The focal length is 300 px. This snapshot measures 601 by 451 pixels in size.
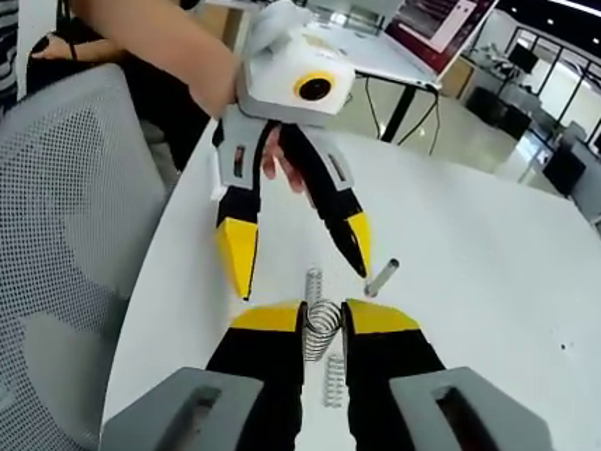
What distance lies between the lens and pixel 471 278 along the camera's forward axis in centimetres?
41.9

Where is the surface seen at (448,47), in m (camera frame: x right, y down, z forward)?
(0.340, -0.399, 0.528)

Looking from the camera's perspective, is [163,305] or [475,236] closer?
[163,305]

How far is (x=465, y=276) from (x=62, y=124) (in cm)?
55.1

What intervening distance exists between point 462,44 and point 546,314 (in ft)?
1.943

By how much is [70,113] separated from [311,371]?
1.048ft

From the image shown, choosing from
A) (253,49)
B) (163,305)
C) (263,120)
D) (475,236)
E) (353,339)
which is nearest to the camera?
(353,339)

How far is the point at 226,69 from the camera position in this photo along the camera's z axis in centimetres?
22.1

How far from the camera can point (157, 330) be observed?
23.9 cm

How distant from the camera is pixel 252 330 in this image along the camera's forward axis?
0.096 meters

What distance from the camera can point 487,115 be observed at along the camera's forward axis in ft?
12.787

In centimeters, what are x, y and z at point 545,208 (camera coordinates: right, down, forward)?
(84.6, -2.4, 77.5)

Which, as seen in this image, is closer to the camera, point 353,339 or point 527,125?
point 353,339

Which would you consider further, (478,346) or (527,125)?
(527,125)

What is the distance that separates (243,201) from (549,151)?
17.003 feet

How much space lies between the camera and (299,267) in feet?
1.139

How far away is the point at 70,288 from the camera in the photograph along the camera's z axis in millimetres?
200

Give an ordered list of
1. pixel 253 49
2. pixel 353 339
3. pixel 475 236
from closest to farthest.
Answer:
pixel 353 339 < pixel 253 49 < pixel 475 236

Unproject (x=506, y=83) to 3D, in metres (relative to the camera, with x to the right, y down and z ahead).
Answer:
(3.431, -2.239, 3.648)

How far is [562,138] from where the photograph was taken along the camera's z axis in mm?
3127

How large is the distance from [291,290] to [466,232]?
385 millimetres

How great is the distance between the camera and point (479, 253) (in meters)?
0.478

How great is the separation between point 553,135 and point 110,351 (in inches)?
218.71
